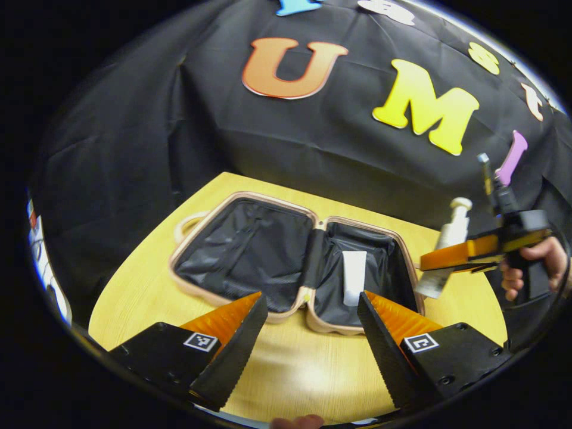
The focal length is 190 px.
- Given 29 centimetres, is the spot at (x=431, y=178) nearer the camera than that?
- nope
- Depth to the spot at (x=166, y=271), please.
- 28.4 centimetres
- For this image, determine the depth of the spot at (x=215, y=339).
- 6.8 centimetres
- The spot at (x=344, y=198) further away than the spot at (x=186, y=264)?
- yep
